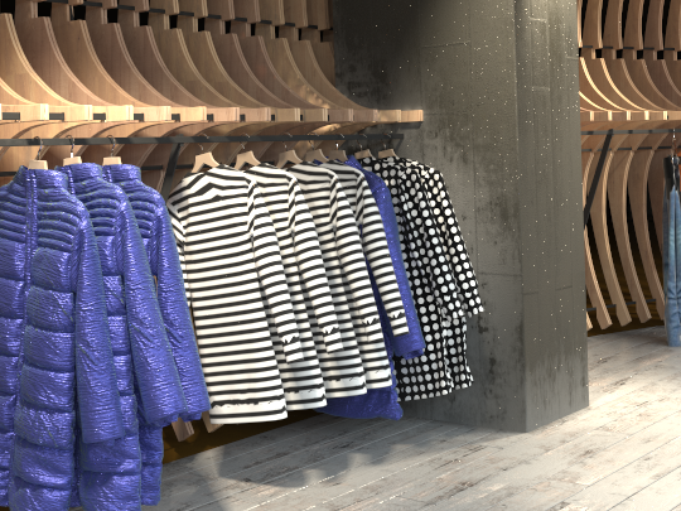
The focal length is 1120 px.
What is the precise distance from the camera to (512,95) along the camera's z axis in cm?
520

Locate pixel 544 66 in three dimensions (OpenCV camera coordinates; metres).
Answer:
(1.00, -0.92, 5.38)

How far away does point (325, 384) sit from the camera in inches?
193

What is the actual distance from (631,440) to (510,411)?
23.2 inches

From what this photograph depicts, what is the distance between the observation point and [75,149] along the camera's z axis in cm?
464

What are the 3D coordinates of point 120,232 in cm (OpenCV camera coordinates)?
(-76, -8, 390)

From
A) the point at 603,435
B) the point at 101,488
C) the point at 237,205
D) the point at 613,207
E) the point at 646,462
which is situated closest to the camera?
the point at 101,488

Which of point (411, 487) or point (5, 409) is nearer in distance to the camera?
point (5, 409)

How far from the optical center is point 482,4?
5.26 m

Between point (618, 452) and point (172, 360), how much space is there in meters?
2.12

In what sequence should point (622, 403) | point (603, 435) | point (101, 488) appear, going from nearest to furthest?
point (101, 488), point (603, 435), point (622, 403)

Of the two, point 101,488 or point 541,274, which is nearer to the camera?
point 101,488

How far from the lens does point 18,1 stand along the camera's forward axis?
4802 millimetres

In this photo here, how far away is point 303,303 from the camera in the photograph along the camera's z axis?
4627mm

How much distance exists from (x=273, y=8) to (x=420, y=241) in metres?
1.58

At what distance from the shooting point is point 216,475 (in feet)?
16.0

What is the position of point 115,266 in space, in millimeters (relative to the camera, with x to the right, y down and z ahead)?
(-773, 36, 3920)

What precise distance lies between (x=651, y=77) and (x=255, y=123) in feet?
14.0

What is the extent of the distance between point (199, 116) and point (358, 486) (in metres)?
1.62

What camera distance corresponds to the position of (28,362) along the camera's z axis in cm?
400

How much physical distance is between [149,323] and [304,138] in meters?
1.48

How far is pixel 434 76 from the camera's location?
18.0 ft
